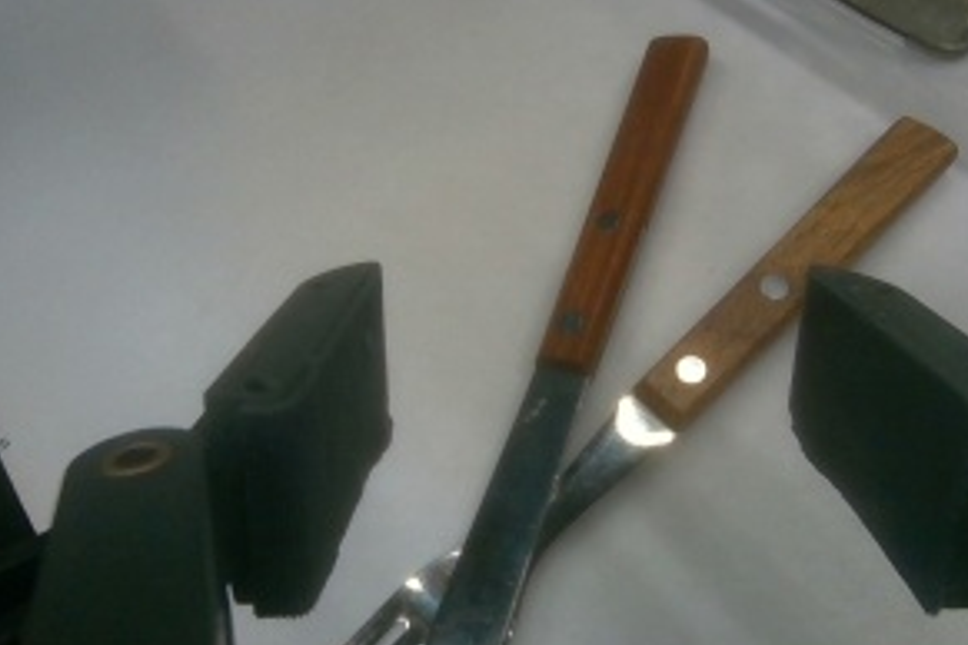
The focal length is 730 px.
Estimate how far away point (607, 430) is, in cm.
14.9
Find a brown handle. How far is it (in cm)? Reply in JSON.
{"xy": [906, 161], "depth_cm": 16.8}
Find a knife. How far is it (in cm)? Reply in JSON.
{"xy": [670, 84], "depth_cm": 18.5}
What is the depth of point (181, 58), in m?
0.224
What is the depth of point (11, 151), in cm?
21.3
